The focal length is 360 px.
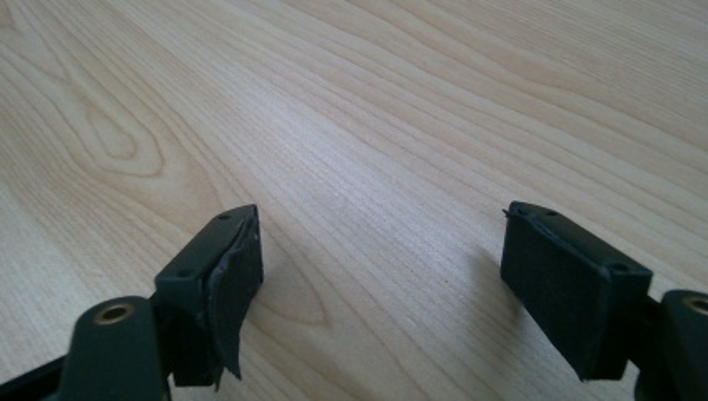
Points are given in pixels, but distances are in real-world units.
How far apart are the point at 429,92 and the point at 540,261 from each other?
0.285 feet

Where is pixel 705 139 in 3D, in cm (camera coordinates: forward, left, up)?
(13.2, -12.9, 2.2)

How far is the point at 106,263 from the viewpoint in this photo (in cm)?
10.8

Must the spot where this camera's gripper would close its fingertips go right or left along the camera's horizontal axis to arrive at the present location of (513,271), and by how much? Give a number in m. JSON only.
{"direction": "right", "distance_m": 0.032}

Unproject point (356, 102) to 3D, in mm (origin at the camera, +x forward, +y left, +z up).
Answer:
(140, -1, 37)

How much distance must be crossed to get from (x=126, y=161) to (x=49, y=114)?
4.3 cm

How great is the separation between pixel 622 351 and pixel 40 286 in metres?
0.144

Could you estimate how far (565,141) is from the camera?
13.1 cm

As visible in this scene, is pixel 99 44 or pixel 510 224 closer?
pixel 510 224

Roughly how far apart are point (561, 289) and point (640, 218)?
0.232 feet

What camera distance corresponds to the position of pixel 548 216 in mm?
80

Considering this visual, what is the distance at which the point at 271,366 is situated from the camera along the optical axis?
9.4cm

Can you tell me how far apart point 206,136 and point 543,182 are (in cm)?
12.0

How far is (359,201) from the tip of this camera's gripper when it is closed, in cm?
1.1

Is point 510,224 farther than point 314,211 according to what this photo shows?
No

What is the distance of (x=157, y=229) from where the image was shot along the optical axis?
0.373ft

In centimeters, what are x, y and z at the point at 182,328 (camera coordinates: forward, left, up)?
(6.1, 2.9, -2.2)

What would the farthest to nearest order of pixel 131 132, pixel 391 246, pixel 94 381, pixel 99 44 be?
pixel 99 44 > pixel 131 132 > pixel 391 246 > pixel 94 381

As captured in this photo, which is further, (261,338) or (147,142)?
(147,142)

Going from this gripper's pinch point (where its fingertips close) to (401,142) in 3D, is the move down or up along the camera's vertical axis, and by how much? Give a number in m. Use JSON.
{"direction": "up", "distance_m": 0.027}

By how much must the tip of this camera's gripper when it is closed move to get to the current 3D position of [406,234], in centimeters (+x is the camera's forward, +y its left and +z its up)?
(0.0, -0.8, -0.4)

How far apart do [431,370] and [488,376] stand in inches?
0.58

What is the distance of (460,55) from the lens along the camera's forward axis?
153mm

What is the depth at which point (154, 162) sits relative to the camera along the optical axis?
0.126 meters

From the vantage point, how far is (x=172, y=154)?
0.420 ft

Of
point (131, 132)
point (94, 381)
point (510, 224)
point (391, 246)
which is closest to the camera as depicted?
point (94, 381)

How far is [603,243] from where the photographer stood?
0.223 feet
